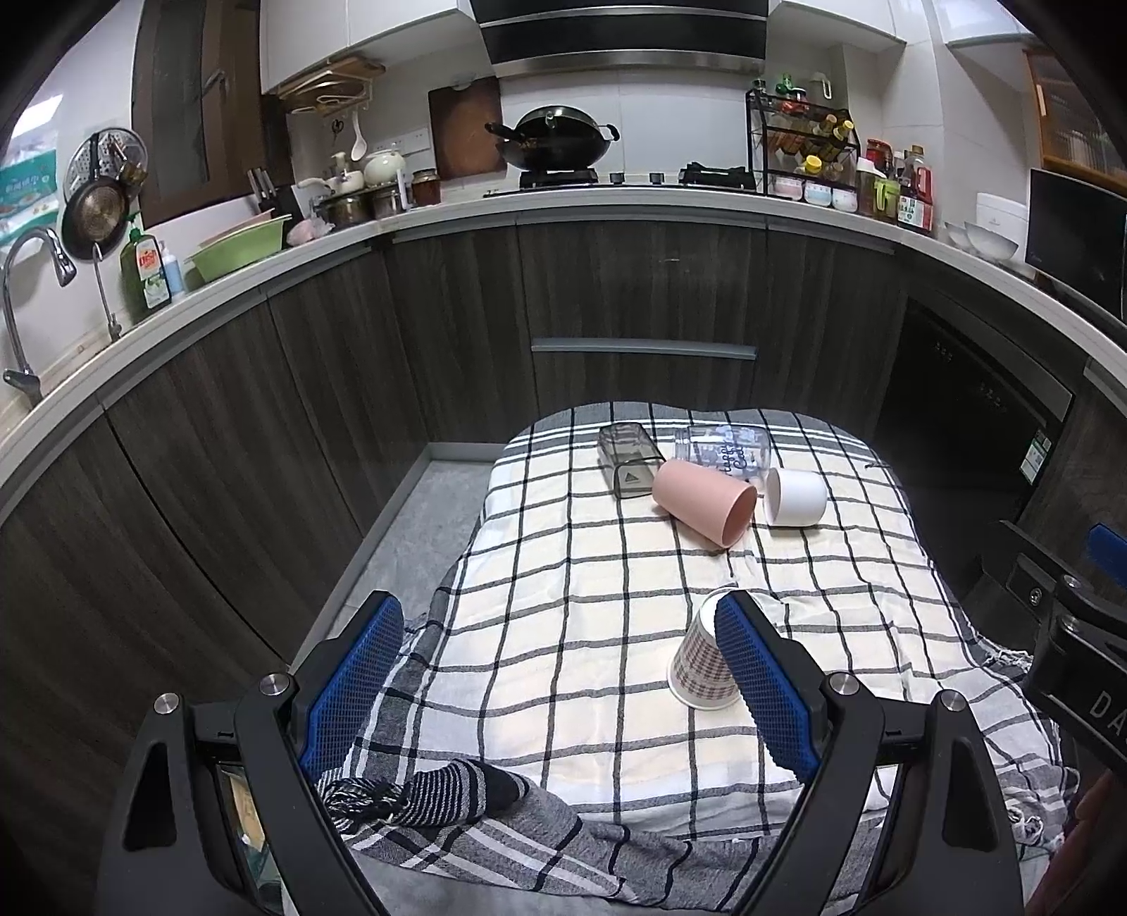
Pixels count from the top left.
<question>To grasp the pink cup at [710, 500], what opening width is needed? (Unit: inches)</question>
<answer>2.6</answer>
